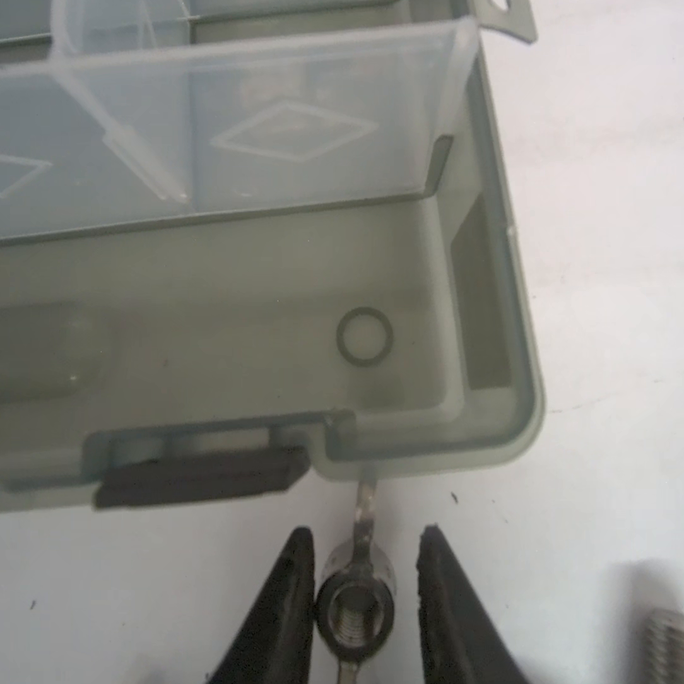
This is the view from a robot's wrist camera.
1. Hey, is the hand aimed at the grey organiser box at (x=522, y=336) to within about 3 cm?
No
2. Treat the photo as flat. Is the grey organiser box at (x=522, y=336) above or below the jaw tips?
Above
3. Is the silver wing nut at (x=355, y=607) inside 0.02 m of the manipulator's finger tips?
Yes
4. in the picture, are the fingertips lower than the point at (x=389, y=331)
Yes
